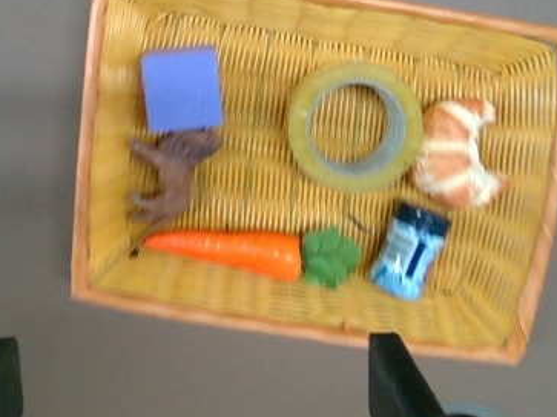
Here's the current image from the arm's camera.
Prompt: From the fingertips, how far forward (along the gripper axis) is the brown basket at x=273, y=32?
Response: About 37.6 centimetres.

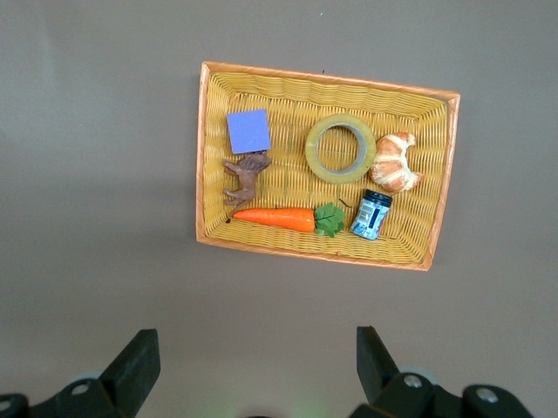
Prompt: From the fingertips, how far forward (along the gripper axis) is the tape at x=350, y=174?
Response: About 38.9 centimetres.

